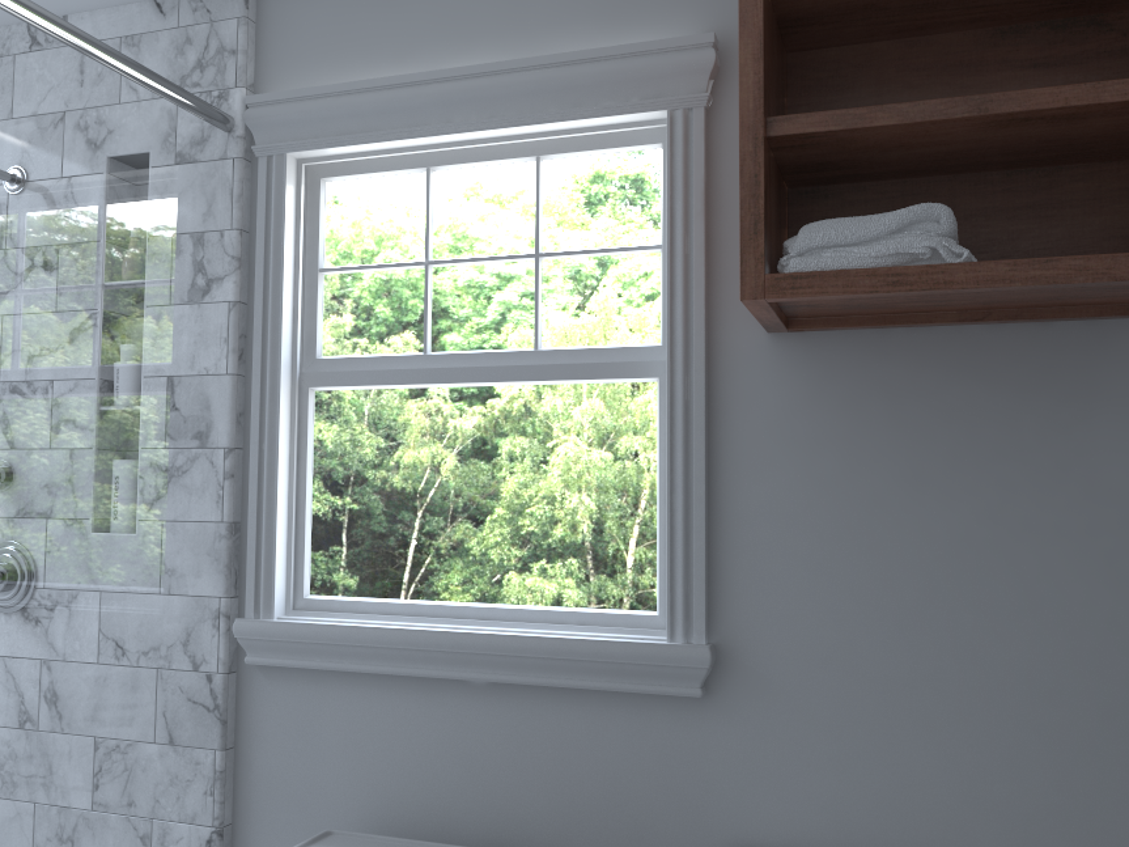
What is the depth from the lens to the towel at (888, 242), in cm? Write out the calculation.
Edges: (778, 263), (970, 250)
Physical size across the line of sight ≈ 31.8 cm
Size in pixels = sqrt((970 - 778)^2 + (263 - 250)^2) = 192 px
Focal length ≈ 1160 px
Depth = focal length * physical size / size in pixels = 1160 * 31.8 / 192 = 192.1 cm
